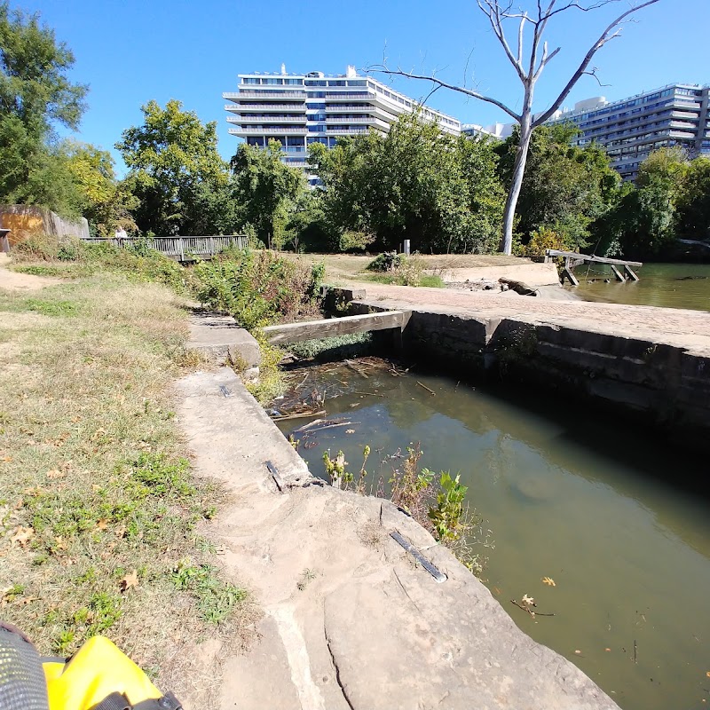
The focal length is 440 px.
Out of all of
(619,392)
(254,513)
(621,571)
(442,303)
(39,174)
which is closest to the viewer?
(254,513)

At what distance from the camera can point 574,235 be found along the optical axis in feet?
93.9

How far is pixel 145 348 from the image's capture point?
5383mm

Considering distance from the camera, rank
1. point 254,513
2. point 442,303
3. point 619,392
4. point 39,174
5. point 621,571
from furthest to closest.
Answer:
1. point 39,174
2. point 442,303
3. point 619,392
4. point 621,571
5. point 254,513

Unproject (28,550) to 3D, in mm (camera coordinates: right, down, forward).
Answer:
(-1575, 945, 2107)

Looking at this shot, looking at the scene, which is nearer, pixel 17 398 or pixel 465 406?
pixel 17 398

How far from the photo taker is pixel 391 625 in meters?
1.98

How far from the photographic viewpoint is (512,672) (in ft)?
5.87

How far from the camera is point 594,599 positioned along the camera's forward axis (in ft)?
10.2

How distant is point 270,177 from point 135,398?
984 inches

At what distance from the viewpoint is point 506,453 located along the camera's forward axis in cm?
529

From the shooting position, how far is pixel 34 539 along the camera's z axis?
216 centimetres

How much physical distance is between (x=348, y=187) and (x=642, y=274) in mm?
18013

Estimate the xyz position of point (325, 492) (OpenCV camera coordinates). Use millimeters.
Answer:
(-201, 926, 2945)

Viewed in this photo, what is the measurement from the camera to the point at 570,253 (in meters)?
19.6

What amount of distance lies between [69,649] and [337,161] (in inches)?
1011

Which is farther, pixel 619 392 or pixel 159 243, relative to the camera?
pixel 159 243

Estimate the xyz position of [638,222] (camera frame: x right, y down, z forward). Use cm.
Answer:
(2153, -1007, 3312)

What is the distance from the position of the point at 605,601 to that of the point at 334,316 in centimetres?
817

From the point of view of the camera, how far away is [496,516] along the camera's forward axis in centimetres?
405

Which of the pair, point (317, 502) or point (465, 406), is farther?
point (465, 406)

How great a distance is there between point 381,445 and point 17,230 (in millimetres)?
19501

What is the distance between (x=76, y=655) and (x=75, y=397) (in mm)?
2937
